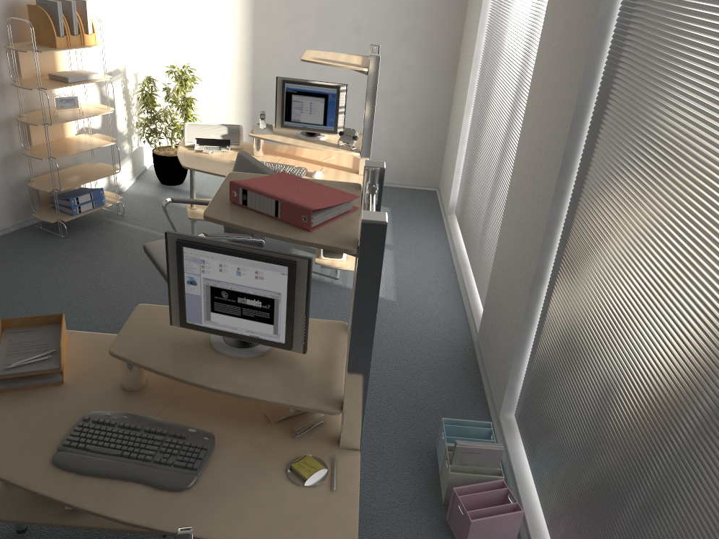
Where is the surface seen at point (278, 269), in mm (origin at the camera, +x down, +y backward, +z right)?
(0, -2108, -266)

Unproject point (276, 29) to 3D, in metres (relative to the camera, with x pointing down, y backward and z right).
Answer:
(-2.24, -5.94, -0.77)

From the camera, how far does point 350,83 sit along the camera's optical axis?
20.2 feet

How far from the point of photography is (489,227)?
4.39 m

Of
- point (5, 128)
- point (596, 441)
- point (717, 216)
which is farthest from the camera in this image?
point (5, 128)

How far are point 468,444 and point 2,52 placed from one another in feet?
13.6

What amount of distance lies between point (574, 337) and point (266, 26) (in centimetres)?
453

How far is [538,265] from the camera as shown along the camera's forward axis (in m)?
3.00

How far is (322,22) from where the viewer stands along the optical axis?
591 cm

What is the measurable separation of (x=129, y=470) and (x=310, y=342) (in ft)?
2.52

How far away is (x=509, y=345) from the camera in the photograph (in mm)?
3337

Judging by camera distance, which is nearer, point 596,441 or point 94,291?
point 596,441

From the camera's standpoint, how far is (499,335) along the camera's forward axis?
141 inches

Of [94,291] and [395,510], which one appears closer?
[395,510]

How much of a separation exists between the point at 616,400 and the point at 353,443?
90 centimetres

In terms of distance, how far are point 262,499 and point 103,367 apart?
0.89m

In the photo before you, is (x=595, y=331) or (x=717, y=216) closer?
(x=717, y=216)

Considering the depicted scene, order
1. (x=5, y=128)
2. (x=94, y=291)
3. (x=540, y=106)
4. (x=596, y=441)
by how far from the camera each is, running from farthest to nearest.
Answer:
(x=5, y=128) > (x=94, y=291) > (x=540, y=106) > (x=596, y=441)

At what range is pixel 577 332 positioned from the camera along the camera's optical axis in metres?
2.58

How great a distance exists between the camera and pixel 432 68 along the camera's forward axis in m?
6.08

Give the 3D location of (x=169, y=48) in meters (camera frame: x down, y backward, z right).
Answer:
(-2.09, -6.05, -1.80)

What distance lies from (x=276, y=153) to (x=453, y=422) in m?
2.62

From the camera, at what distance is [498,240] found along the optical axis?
12.5ft
